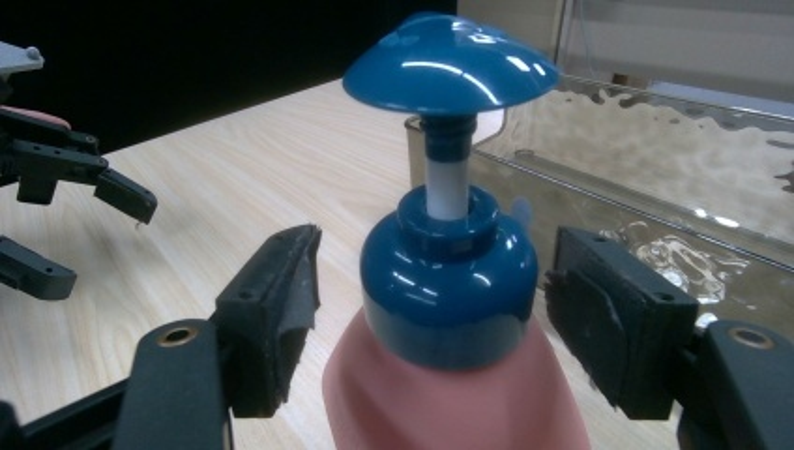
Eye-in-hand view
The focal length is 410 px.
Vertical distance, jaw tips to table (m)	0.11
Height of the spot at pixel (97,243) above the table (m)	0.00
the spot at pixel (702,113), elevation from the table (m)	0.07
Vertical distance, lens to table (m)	0.19
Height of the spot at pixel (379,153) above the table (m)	0.00
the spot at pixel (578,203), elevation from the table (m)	0.07
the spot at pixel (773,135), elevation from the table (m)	0.06
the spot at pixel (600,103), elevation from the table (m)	0.06
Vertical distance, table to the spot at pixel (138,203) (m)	0.04
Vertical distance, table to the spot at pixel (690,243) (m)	0.07
